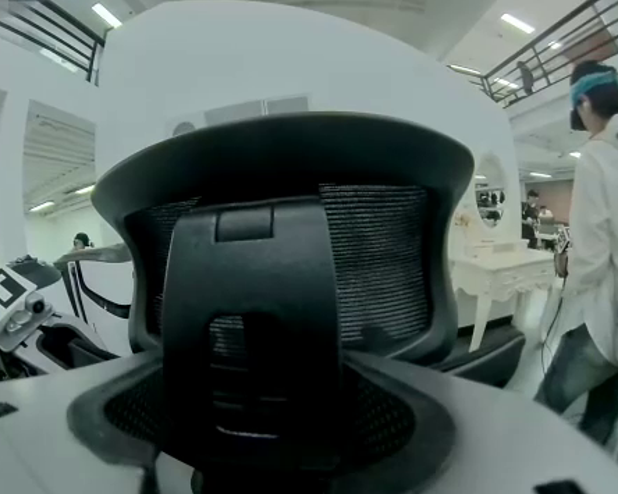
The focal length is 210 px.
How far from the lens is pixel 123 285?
3.332 ft

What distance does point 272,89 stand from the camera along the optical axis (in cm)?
122.4

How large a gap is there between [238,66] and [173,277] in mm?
1790

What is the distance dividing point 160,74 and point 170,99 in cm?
34.0

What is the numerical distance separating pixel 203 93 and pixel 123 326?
5.734 ft

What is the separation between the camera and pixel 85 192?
2840 millimetres

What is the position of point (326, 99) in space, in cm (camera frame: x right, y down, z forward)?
(15.6, -98.1, 127.0)

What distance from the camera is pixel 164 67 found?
1.182 meters

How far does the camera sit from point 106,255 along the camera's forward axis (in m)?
0.952

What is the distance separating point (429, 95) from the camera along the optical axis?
140.9cm

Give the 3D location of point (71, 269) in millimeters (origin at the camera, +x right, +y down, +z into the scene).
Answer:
(-1488, 144, 804)

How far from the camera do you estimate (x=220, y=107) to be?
3.929 feet

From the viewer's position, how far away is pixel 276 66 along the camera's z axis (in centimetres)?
121.2

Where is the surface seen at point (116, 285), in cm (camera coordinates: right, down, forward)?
(-121.5, 25.7, 97.4)

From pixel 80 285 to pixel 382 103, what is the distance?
241.9 cm

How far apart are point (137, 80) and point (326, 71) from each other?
1680 millimetres

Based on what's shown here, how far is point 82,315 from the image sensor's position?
827 mm

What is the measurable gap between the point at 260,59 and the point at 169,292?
1797 millimetres
